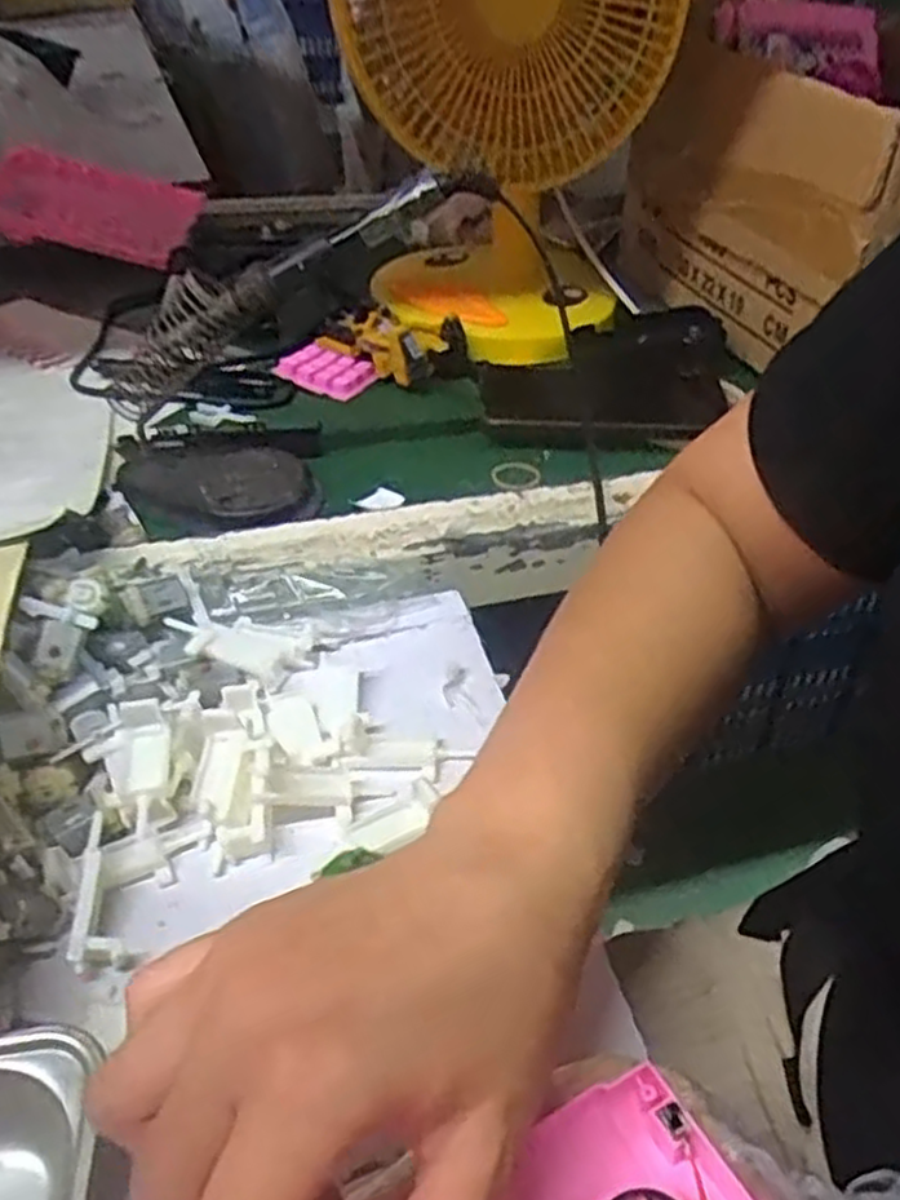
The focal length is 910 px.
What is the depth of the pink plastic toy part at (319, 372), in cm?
64.1
